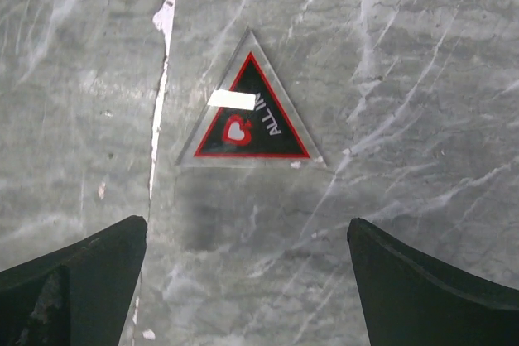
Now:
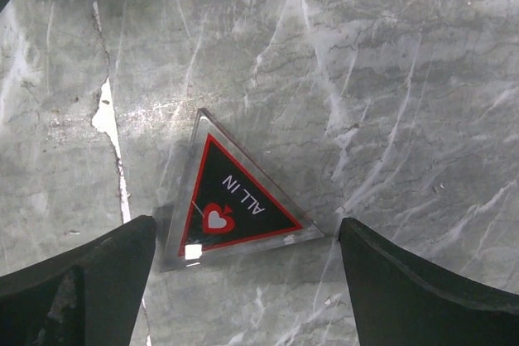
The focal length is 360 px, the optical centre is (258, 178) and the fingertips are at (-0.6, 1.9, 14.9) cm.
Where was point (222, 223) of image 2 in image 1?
[240, 136]
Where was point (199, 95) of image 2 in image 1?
[250, 17]
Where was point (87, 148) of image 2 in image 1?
[141, 40]
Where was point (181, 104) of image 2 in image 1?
[233, 22]
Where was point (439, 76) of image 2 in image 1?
[463, 52]
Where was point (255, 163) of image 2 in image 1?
[283, 89]
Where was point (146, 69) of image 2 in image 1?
out of view
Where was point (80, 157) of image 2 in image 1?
[133, 47]
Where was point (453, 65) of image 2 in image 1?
[478, 45]
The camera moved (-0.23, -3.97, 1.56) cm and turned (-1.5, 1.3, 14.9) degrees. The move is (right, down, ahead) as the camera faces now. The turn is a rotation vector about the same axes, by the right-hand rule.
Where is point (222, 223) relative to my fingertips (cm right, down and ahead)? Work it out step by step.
Same point in image 1: (240, 136)
Lens distortion: small
Without the rotation = (240, 136) rotated by (1.5, -1.3, -14.9) degrees = (220, 134)
Disparity in y = 134 − 223 = -89 px
Pixels from centre = 134 − 178 = -44 px
Depth = (focal length × move down − pixels from centre × move ahead) ÷ disparity = (360 × (-3.97) − (-44) × 1.56) ÷ (-89) = (-1429.2 − (-68.64)) ÷ (-89) = -1360.56 ÷ (-89) = 15.3 cm
Right of the camera = (x − centre x) × depth ÷ focal length = (222 − 258) × 15.3 ÷ 360 = -1.5 cm
Down from the camera = (y − centre y) × depth ÷ focal length = (223 − 178) × 15.3 ÷ 360 = 1.9 cm
Offset = (right, down, depth) − fingertips = (-1.5, 1.9, 15.3) − (-0.6, 1.9, 14.9) = (-0.9, 0.0, 0.4) cm
If I closed now, would that point be between the fingertips? yes
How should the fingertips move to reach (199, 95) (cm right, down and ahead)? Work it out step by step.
Same point in image 1: (250, 17)
Lens distortion: small
Without the rotation = (250, 17) rotated by (1.5, -1.3, -14.9) degrees = (199, 14)
Disparity in y = 14 − 95 = -81 px
Pixels from centre = 14 − 178 = -164 px
Depth = (focal length × move down − pixels from centre × move ahead) ÷ disparity = (360 × (-3.97) − (-164) × 1.56) ÷ (-81) = (-1429.2 − (-255.84)) ÷ (-81) = -1173.36 ÷ (-81) = 14.5 cm
Right of the camera = (x − centre x) × depth ÷ focal length = (199 − 258) × 14.5 ÷ 360 = -2.4 cm
Down from the camera = (y − centre y) × depth ÷ focal length = (95 − 178) × 14.5 ÷ 360 = -3.3 cm
Offset = (right, down, depth) − fingertips = (-2.4, -3.3, 14.5) − (-0.6, 1.9, 14.9) = (-1.8, -5.2, -0.4) cm
If I closed now, would that point be between the fingertips? no
